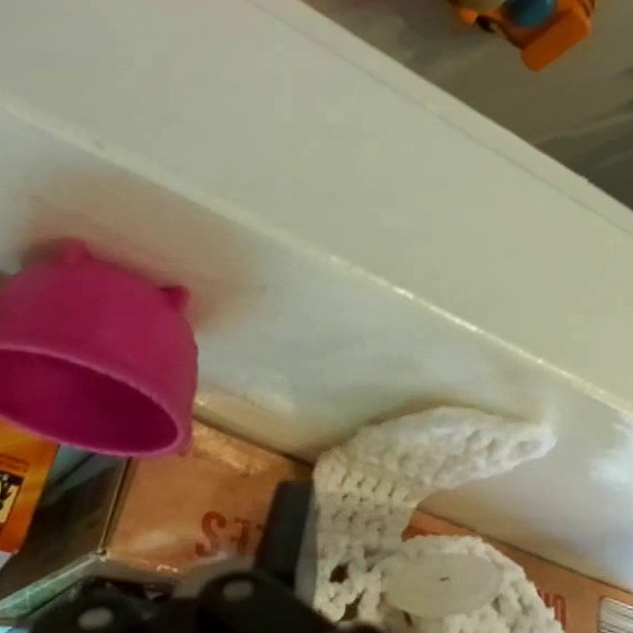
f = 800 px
Comparing the white button with the pink cup, which is smaller in real life?
=> white button
The pink cup at (75, 356) needs to end up where the white button at (440, 586) is; how far left/right, up/down and forward/back should it go by the camera's axes? Give it in inches. Count right and down and forward as positive.
=> 3.3, 2.6, 2.6
